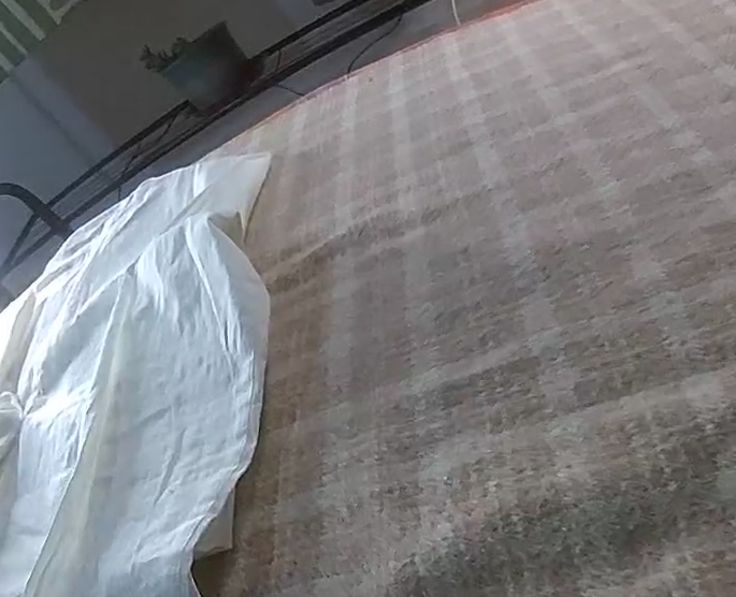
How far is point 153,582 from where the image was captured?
0.23 metres

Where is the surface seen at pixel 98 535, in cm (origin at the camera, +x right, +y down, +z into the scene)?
(-12.9, 10.7, 28.0)

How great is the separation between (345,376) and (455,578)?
0.362 ft

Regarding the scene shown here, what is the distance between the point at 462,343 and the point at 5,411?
0.33 meters

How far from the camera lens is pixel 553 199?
0.29 m

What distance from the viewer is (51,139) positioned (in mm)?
1562

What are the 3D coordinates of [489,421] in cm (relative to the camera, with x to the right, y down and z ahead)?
(4.1, 4.1, 21.8)

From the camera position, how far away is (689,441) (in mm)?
174

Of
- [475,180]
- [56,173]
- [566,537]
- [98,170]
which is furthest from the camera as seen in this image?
[56,173]

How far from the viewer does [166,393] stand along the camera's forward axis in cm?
33.6

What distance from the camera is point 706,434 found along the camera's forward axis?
172 millimetres

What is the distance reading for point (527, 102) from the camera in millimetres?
371

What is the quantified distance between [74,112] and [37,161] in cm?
18.5

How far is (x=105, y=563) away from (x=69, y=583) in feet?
0.09

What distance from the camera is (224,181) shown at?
19.09 inches

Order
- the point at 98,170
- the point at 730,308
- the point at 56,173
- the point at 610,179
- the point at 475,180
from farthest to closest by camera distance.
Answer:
the point at 56,173 → the point at 98,170 → the point at 475,180 → the point at 610,179 → the point at 730,308

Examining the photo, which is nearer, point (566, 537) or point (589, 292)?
point (566, 537)

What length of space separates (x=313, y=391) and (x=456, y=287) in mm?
75

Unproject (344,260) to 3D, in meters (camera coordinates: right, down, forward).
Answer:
(-0.012, -0.020, 0.336)

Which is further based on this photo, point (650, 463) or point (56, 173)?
point (56, 173)

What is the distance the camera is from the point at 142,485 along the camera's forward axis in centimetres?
29.2

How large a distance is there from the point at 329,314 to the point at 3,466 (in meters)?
0.25

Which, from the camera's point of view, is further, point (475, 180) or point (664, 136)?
point (475, 180)
